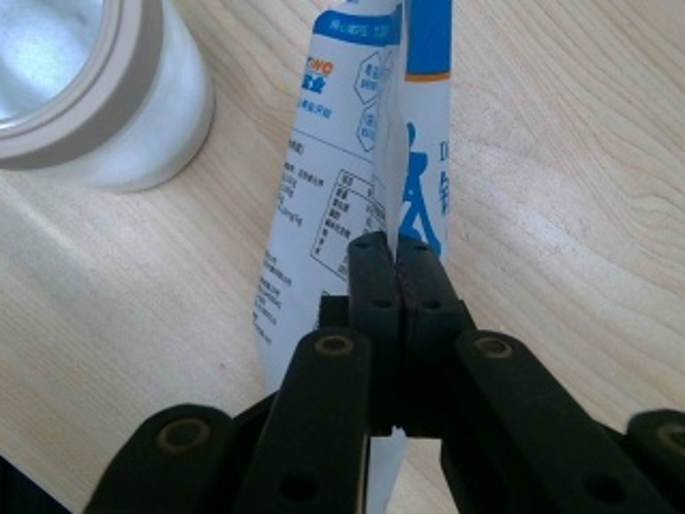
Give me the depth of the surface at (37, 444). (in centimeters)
Estimated at 21 centimeters.

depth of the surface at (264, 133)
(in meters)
Depth: 0.20 meters.

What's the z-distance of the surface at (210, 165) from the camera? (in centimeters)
That's 20 centimeters.

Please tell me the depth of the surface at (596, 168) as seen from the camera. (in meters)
Looks like 0.22 meters.

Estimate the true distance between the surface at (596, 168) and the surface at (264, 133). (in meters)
I get 0.15 meters.

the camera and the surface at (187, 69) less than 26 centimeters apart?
Yes.

